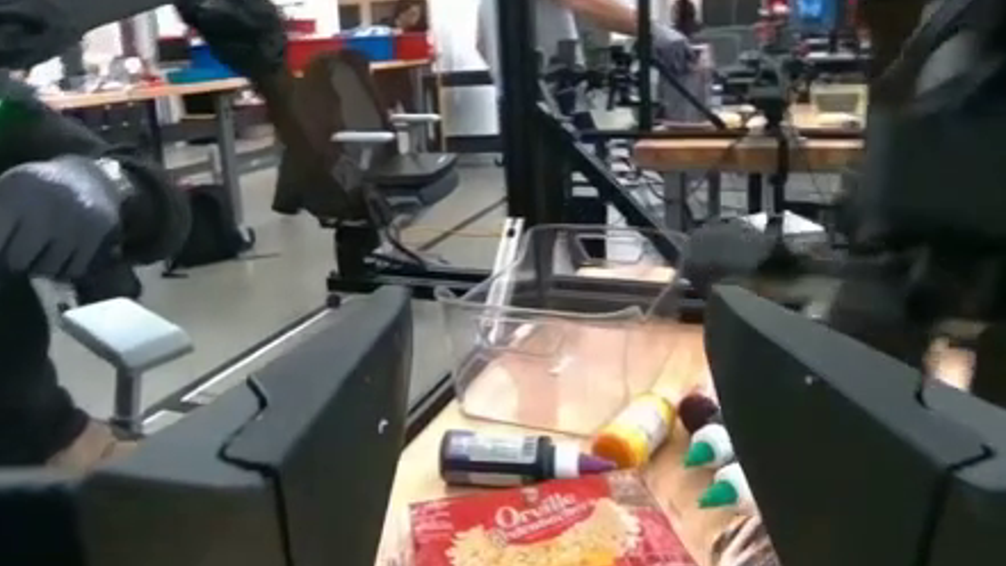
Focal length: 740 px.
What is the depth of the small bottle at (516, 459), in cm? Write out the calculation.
True size ≈ 11.9 cm
Endpoints: (440, 456), (613, 465)
Size in pixels = √((613 - 440)² + (465 - 456)²) = 173 px
Depth = focal length · true size / size in pixels = 740 · 11.9 / 173 = 50.9 cm
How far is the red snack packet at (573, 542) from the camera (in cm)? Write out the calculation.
True size ≈ 15.6 cm
Endpoints: (414, 563), (672, 529)
Size in pixels = √((672 - 414)² + (563 - 529)²) = 260 px
Depth = focal length · true size / size in pixels = 740 · 15.6 / 260 = 44.4 cm
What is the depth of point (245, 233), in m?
4.026
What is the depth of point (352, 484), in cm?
7.8
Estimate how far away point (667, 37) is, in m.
2.181
